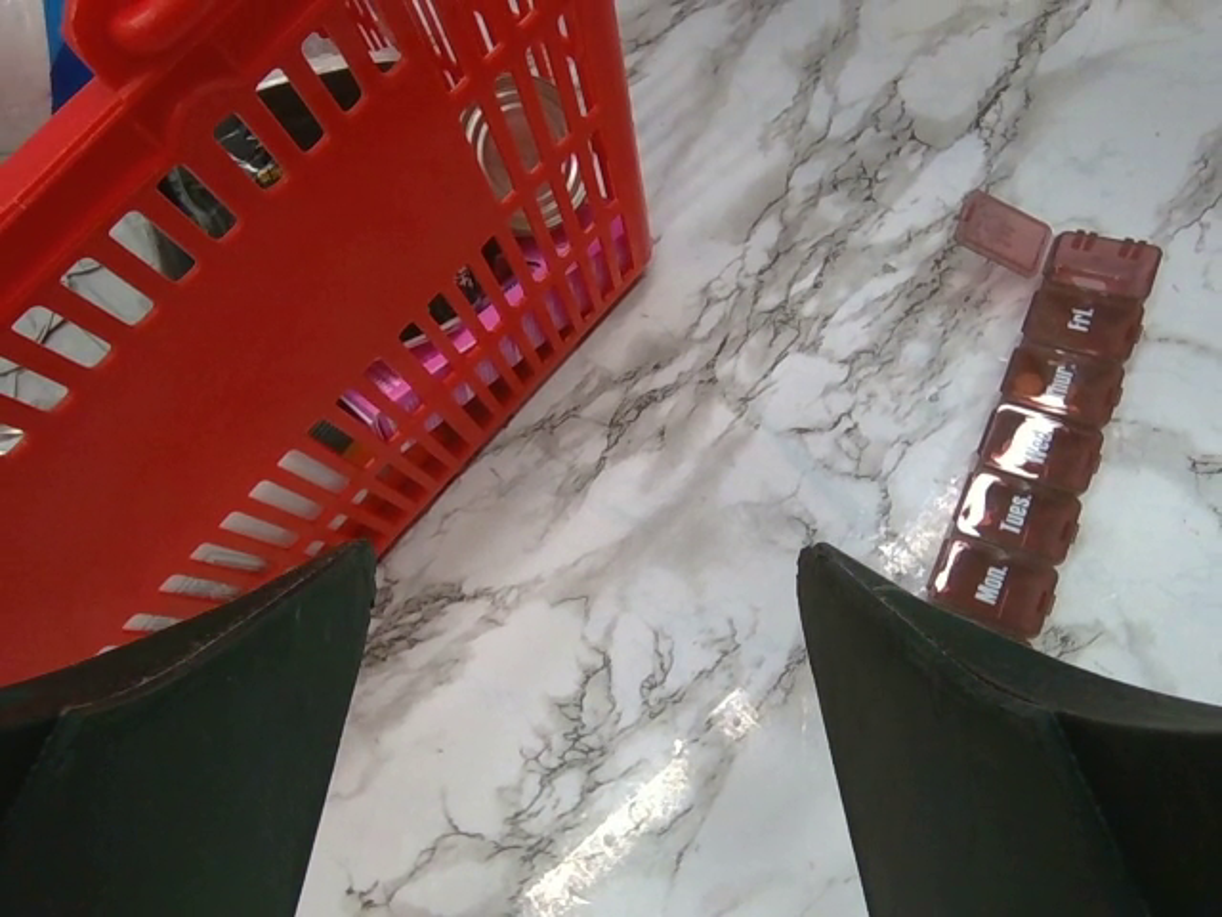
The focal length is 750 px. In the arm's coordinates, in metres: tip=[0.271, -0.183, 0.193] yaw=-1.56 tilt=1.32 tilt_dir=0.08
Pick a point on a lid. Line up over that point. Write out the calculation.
Lid: at (995, 228)
Going straight down, the gripper lands at: (719, 689)
Error right in the image: about 0.132 m
Error up in the image: about 0.174 m
Image right, in the arm's axes = (cos(yaw), sin(yaw)) = (cos(-1.56), sin(-1.56)) = (0.011, -1.000)
Image up, in the arm's axes = (-sin(yaw), cos(yaw)) = (1.000, 0.011)
Move = error right * image right + error up * image up = 0.132 * (0.011, -1.000) + 0.174 * (1.000, 0.011) = (0.175, -0.130) m
Goal = tip + move = (0.271, -0.183) + (0.175, -0.130) = (0.446, -0.313) m
Distance to move = sqrt(0.175^2 + (-0.130)^2) = 0.218 m
Lined up to begin with (within 0.02 m)? 0.218 >= 0.02, so no
